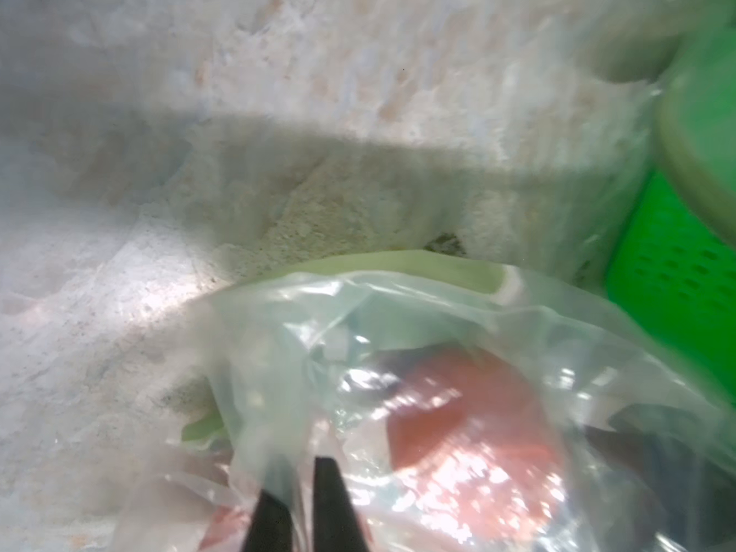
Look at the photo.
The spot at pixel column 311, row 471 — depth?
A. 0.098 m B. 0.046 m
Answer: A
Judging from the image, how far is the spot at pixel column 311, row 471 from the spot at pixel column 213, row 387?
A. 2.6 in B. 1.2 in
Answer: A
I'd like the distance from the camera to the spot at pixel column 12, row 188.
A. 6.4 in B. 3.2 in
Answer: B
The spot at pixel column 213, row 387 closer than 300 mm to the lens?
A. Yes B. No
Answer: A
